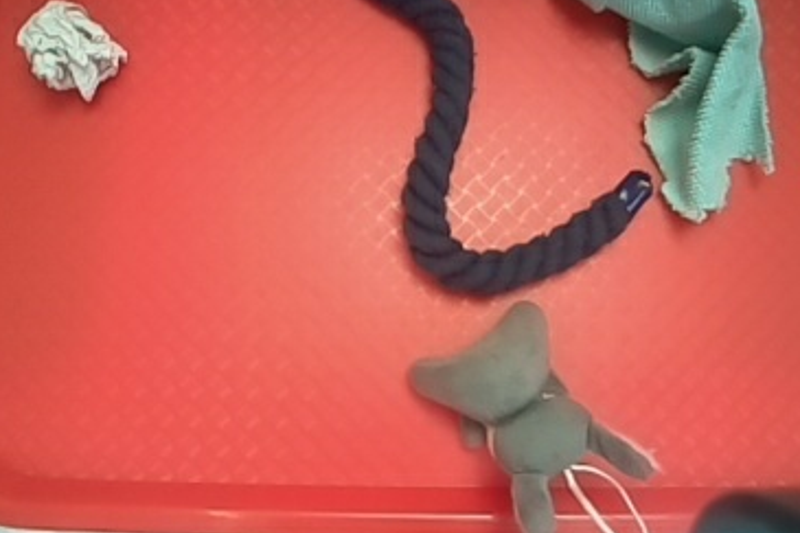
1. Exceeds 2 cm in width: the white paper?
yes
